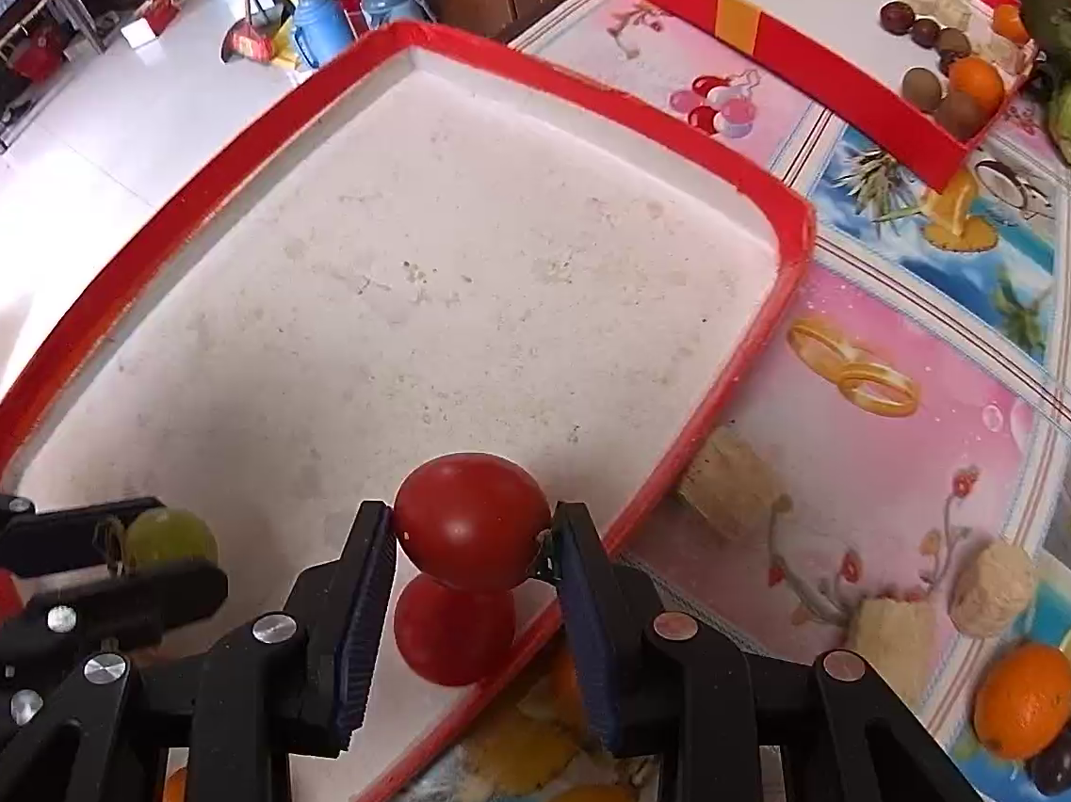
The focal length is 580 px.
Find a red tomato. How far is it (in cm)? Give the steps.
Pixel: (472, 518)
Endpoints: (398, 491), (539, 546)
Apparent size = sqrt((539 - 398)**2 + (546 - 491)**2) = 151 px
Real size ~ 3.1 cm
Depth = focal length * real size / apparent size = 580 * 3.1 / 151 = 11.9 cm
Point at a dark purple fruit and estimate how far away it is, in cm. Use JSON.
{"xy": [896, 16], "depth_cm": 21.3}
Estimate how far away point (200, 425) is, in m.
0.193
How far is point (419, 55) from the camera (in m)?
0.243
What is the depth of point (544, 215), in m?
0.206
